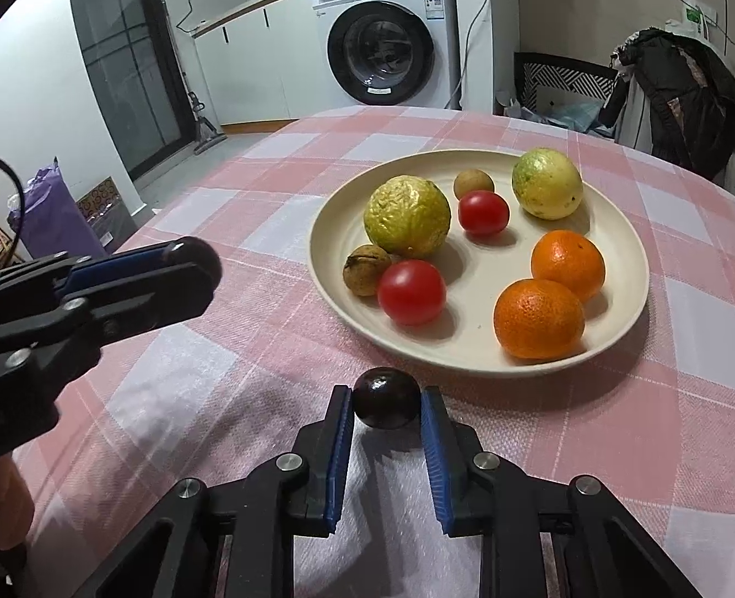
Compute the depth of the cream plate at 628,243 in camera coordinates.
About 152 mm
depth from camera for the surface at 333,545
About 98 mm
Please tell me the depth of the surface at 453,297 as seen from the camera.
About 166 mm
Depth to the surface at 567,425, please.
About 114 mm
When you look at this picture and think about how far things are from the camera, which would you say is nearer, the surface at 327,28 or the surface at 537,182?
The surface at 537,182
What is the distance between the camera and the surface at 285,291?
About 194 mm
